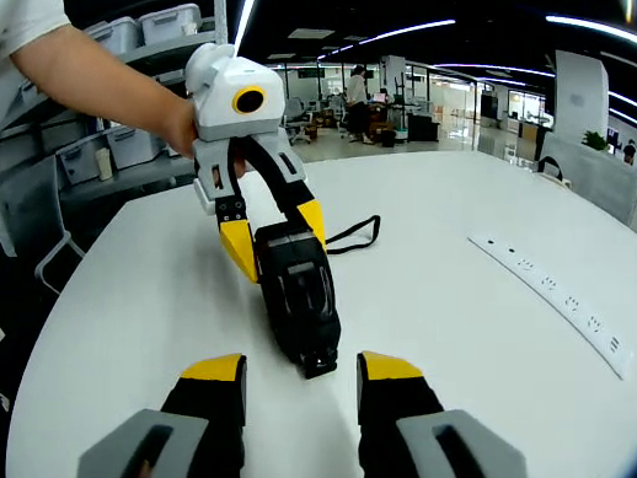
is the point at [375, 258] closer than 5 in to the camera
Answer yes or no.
no
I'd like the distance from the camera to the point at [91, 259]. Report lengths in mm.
Approximately 298 mm.
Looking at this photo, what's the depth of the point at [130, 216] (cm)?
43.4 cm or so.
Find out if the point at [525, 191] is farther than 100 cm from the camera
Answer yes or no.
no
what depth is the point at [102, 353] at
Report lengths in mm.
Estimated at 162 mm.
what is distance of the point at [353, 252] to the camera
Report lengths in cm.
30.0 cm or so.
